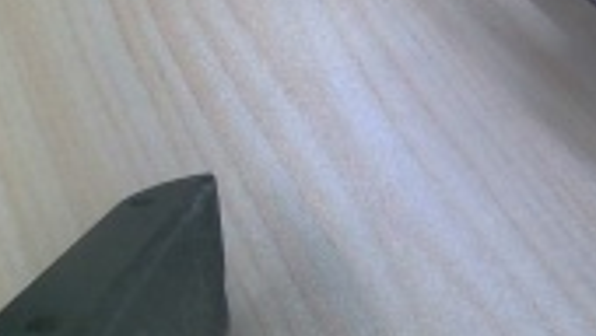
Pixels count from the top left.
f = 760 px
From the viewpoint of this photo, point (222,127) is 123 mm away.
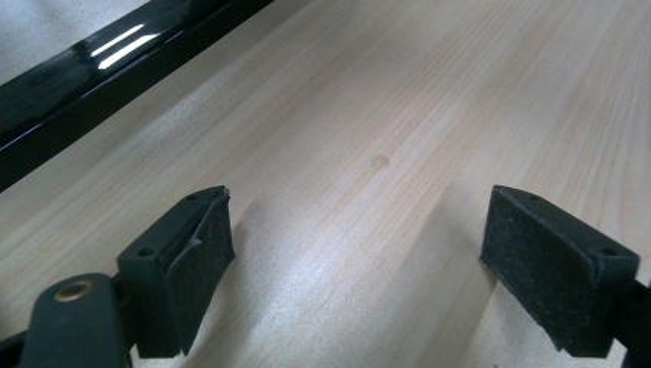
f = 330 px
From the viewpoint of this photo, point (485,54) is 145 mm away.
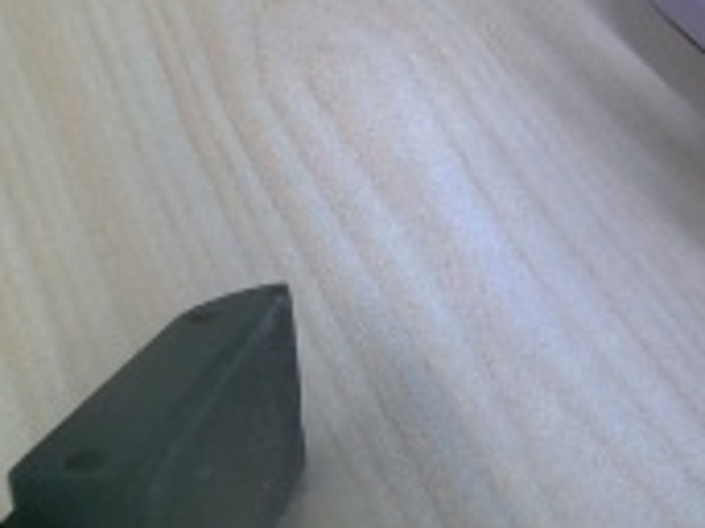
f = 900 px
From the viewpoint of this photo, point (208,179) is 131 mm away.
